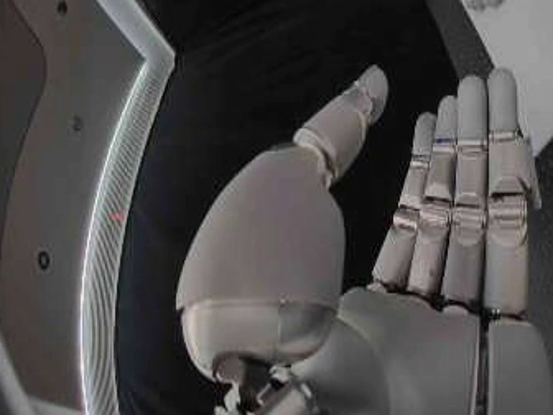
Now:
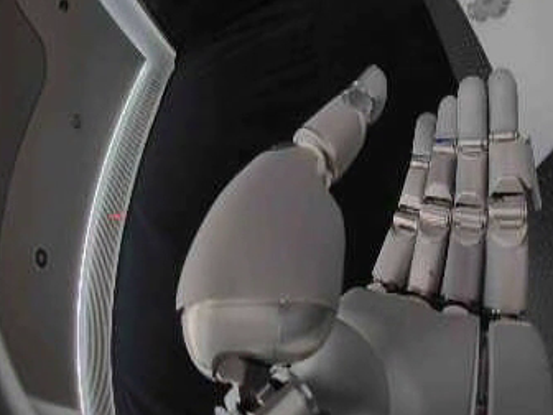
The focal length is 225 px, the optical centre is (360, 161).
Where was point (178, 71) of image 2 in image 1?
[177, 71]
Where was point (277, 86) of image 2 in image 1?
[276, 84]
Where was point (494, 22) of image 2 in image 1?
[493, 11]
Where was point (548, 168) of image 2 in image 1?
[548, 156]
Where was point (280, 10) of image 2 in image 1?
[279, 8]
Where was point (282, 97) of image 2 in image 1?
[281, 95]
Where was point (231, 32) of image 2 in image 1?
[230, 31]
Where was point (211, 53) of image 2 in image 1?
[210, 52]
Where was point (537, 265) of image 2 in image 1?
[539, 255]
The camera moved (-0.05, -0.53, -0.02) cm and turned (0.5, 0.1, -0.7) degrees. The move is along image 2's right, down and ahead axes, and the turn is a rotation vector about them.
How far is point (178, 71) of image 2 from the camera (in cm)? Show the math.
Same point in image 1: (177, 71)
Lens distortion: too large to triangulate
Depth ≈ 125.0 cm
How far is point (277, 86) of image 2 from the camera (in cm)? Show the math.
Same point in image 1: (276, 84)
Lens distortion: too large to triangulate
Depth ≈ 99.8 cm
